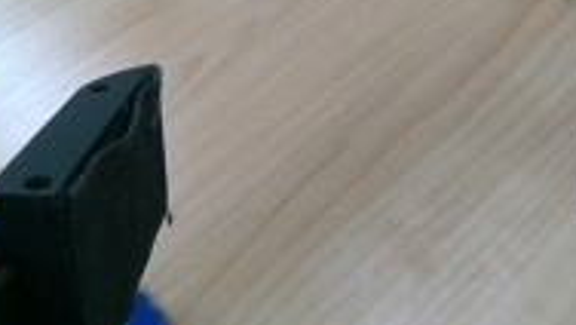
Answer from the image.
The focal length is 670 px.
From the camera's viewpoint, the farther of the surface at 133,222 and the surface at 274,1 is the surface at 274,1.
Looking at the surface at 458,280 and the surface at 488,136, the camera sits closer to the surface at 458,280.
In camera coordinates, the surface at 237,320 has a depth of 8.5 inches.
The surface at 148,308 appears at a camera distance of 7.5 inches.
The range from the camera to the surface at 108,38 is 13.4 inches.
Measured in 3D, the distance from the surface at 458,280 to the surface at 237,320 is 2.8 inches.
